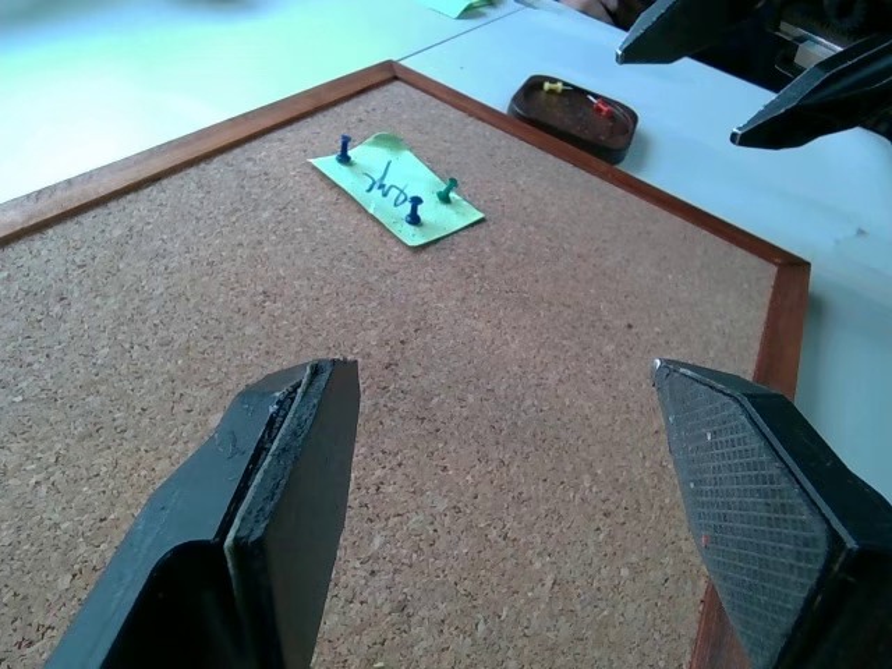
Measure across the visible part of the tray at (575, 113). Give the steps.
Real span ≈ 9.2 cm
Edges: (520, 87), (632, 141)
Apparent span = √((632 - 520)² + (141 - 87)²) = 124 px
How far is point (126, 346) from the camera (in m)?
0.178
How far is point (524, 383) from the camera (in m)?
0.206
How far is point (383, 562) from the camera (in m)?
0.149
